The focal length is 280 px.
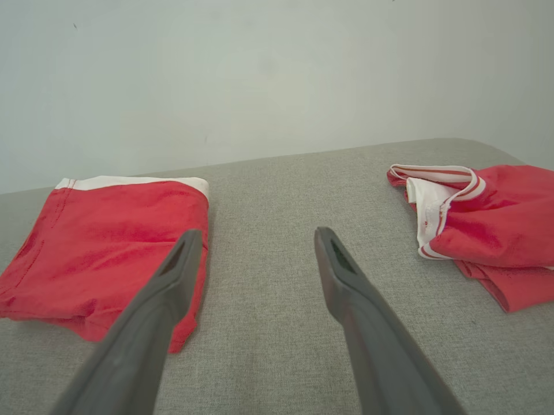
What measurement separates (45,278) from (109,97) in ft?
1.629

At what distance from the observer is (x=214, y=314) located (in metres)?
0.214

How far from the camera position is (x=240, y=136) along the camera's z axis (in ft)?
2.071

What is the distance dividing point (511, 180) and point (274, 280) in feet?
0.842

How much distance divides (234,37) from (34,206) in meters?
0.445

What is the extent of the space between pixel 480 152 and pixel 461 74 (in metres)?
0.232

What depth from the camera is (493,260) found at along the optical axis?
0.200m

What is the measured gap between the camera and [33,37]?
20.92 inches

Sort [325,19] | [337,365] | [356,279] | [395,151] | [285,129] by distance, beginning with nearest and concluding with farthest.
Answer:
[356,279]
[337,365]
[395,151]
[325,19]
[285,129]

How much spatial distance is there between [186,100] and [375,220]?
48.1 centimetres

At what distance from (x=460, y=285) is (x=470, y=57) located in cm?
54.3

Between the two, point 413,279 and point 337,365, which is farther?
point 413,279

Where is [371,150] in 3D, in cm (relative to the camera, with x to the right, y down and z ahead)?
(14.7, -8.9, 45.5)

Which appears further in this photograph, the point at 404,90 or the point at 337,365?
the point at 404,90

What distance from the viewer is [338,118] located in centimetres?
61.5

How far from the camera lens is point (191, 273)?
0.092 m

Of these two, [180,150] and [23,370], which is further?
[180,150]

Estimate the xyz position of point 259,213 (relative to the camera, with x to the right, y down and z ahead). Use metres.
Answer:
(-0.019, 0.007, 0.316)

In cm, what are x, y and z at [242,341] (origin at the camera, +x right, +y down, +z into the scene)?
(-2.5, 9.6, 19.5)

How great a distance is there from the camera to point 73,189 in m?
0.290

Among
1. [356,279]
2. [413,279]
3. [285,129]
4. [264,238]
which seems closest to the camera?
[356,279]

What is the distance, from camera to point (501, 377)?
0.161 m

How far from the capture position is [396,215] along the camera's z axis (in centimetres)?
28.8
